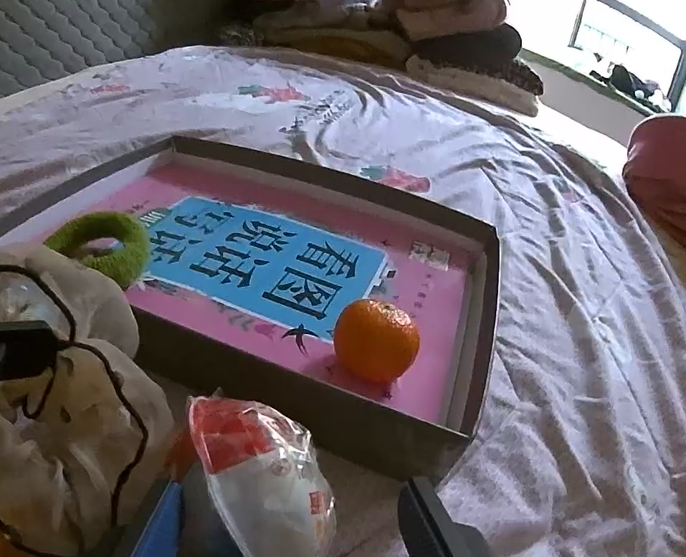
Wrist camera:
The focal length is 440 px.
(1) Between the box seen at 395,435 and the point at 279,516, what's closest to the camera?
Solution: the point at 279,516
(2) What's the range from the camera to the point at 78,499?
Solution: roughly 10.9 centimetres
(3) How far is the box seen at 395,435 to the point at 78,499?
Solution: roughly 11.8 centimetres
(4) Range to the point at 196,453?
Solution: roughly 11.2 centimetres
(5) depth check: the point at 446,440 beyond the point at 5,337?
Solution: yes
